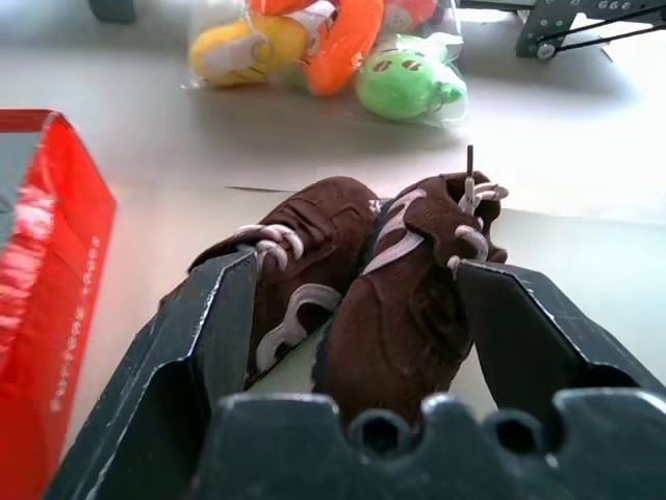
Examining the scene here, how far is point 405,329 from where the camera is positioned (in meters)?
0.146

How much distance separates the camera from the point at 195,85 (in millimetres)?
322

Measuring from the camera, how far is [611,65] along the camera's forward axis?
0.390m

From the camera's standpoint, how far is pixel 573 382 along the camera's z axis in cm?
6.3

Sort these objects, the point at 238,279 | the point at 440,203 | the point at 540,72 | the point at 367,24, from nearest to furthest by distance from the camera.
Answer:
1. the point at 238,279
2. the point at 440,203
3. the point at 367,24
4. the point at 540,72

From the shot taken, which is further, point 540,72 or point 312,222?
point 540,72

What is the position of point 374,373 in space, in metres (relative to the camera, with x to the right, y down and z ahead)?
(0.016, 0.042, 0.139)

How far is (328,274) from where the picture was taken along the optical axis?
0.610 ft

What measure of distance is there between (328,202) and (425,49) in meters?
0.169

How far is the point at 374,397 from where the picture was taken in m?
0.134

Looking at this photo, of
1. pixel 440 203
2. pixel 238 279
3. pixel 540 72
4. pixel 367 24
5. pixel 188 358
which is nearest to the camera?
pixel 188 358

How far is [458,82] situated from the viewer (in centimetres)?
29.5

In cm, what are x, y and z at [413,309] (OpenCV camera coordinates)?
(3.0, 2.2, 14.6)

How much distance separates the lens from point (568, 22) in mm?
345

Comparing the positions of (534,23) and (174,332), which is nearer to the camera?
(174,332)

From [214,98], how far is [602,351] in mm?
312

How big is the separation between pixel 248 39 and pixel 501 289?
0.271 m

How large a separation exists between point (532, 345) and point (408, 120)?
0.264 m

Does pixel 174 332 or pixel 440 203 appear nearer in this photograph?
pixel 174 332

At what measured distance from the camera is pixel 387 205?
0.658ft

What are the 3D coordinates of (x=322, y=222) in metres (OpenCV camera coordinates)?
(-0.003, -0.012, 0.185)

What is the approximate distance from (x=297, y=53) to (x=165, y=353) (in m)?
0.275
